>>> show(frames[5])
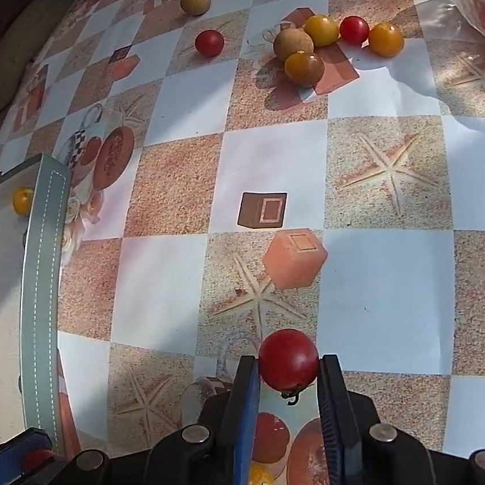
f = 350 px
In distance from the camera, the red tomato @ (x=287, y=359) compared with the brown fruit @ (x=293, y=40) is closer.
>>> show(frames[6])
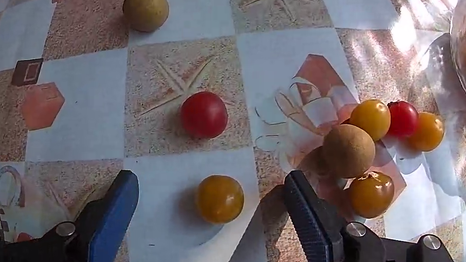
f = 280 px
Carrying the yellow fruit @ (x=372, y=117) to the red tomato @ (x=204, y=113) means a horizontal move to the left in the frame.
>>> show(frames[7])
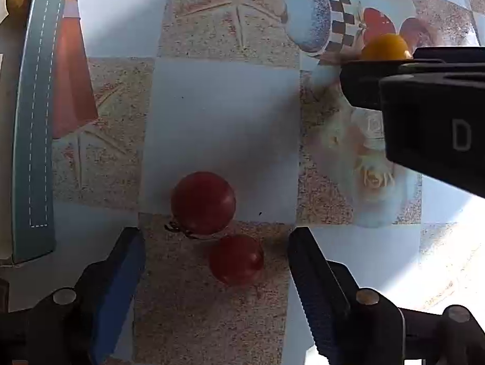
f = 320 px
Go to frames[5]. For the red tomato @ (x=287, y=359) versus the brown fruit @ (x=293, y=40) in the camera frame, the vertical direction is down.
